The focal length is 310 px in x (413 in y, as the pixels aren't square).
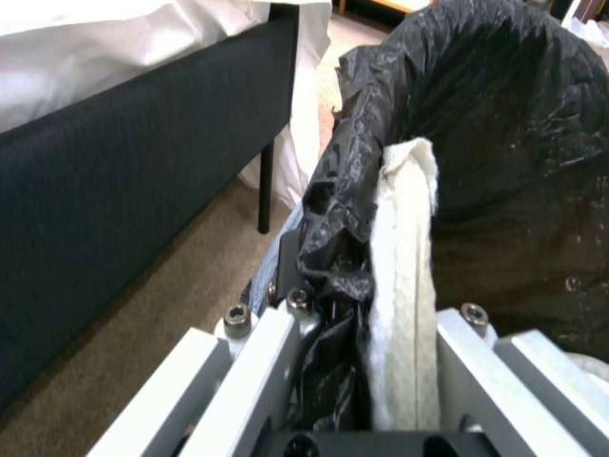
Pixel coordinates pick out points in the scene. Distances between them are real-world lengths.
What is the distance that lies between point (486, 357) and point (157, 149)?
324mm

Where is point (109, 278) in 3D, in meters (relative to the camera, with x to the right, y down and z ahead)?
(-0.195, 0.038, 0.309)

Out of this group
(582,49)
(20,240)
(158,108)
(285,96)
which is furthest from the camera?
(285,96)

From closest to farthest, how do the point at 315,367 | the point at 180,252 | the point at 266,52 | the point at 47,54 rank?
the point at 315,367, the point at 47,54, the point at 266,52, the point at 180,252

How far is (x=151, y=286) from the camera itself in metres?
0.552

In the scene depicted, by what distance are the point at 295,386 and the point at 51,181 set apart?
0.253 m

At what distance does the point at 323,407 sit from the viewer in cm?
9.1

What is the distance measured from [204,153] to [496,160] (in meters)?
0.314

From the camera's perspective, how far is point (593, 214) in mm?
172

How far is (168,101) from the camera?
314mm

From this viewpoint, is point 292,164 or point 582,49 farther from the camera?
point 292,164

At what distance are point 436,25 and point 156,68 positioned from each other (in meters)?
0.266

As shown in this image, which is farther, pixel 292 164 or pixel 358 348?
pixel 292 164

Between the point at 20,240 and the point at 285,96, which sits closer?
the point at 20,240

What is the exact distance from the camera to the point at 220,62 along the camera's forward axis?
1.182 ft

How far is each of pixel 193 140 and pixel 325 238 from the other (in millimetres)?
310

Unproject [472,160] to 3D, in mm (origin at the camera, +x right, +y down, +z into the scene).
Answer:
(97, -29, 180)

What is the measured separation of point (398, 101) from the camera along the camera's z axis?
0.117m

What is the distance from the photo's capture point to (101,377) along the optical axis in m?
0.447

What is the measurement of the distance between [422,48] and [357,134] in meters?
0.046

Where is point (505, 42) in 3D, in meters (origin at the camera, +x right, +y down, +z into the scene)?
(0.091, -0.063, 0.140)

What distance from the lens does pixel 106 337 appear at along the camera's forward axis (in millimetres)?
484

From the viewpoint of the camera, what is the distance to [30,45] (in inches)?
7.60
